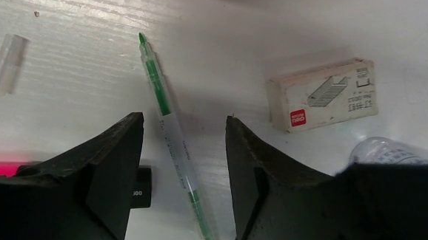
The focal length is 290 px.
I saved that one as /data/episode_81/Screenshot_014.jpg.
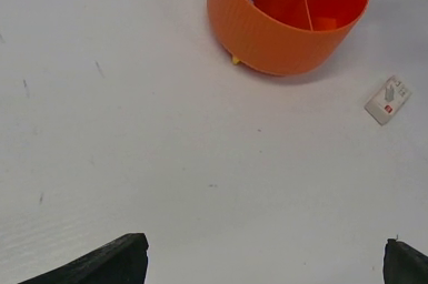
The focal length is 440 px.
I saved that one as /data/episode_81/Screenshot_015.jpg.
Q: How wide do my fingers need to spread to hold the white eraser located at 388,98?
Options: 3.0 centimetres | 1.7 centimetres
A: 3.0 centimetres
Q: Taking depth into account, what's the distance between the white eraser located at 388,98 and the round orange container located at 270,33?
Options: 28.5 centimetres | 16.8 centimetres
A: 16.8 centimetres
